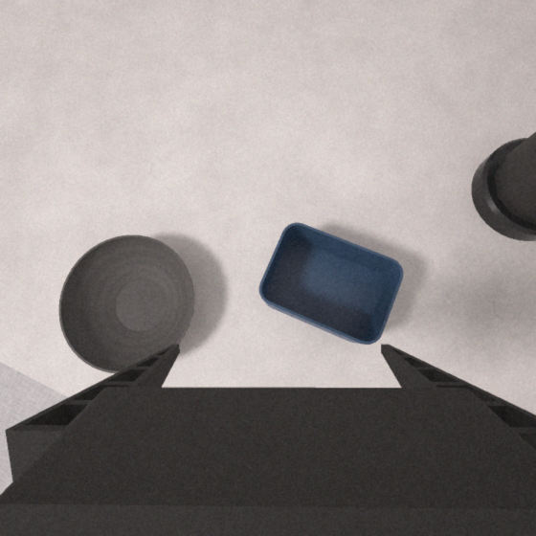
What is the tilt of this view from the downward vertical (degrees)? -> 11
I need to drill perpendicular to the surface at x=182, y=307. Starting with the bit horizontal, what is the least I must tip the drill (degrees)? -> 53
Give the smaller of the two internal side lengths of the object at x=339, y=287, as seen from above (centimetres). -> 6.4
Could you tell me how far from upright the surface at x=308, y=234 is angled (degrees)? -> 0
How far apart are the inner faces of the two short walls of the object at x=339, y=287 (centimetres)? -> 9.3
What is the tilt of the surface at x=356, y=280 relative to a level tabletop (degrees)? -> 0
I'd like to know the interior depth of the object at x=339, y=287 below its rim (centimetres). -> 4.5
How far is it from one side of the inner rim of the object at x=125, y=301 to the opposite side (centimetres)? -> 11.0
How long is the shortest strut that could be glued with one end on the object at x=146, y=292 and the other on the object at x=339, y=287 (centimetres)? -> 5.4
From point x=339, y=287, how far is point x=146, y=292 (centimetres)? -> 17.4
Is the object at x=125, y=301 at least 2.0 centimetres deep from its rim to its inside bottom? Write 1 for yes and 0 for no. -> 1
